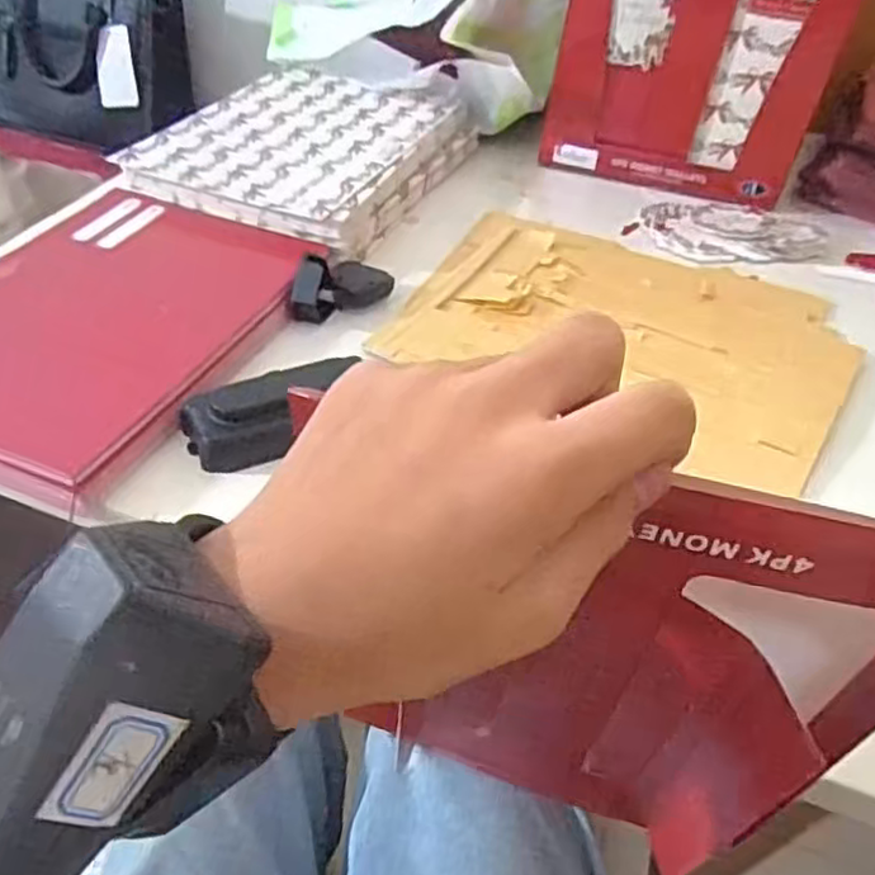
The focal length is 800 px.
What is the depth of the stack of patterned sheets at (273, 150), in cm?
63.8
